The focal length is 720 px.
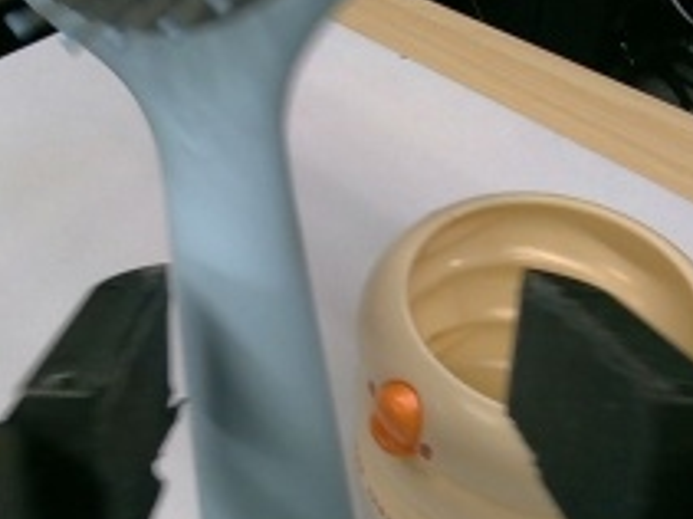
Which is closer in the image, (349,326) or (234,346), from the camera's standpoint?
(234,346)

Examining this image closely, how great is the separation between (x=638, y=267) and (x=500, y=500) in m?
0.084

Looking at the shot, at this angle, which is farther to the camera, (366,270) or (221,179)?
(366,270)

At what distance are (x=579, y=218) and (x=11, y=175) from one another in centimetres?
30.9

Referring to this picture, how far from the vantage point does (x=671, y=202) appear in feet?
1.227

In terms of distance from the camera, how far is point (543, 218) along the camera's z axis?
0.771 ft

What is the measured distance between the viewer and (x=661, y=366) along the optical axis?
0.252 feet

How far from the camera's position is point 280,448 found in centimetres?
12.8

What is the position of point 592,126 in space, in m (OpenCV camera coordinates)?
(0.147, -0.080, 0.449)

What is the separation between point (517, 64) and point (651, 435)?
0.447 meters

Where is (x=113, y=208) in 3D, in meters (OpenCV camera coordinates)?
(-0.125, -0.027, 0.372)

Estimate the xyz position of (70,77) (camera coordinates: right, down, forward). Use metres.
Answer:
(-0.182, -0.120, 0.454)

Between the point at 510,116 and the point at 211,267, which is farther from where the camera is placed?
the point at 510,116

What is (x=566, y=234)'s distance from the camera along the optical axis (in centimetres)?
23.6

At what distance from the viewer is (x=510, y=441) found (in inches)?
6.95

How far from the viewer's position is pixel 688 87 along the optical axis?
1.551 m

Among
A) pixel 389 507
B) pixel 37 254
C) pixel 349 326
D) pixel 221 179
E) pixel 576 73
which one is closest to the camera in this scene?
pixel 221 179

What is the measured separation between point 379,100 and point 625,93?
0.529 feet

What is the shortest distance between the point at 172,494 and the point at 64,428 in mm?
217

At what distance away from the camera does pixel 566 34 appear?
1.406m

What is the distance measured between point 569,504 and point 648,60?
1.691 meters

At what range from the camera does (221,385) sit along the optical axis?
0.128 meters

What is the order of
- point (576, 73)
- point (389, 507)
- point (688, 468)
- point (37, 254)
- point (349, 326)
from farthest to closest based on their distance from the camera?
point (576, 73), point (37, 254), point (349, 326), point (389, 507), point (688, 468)
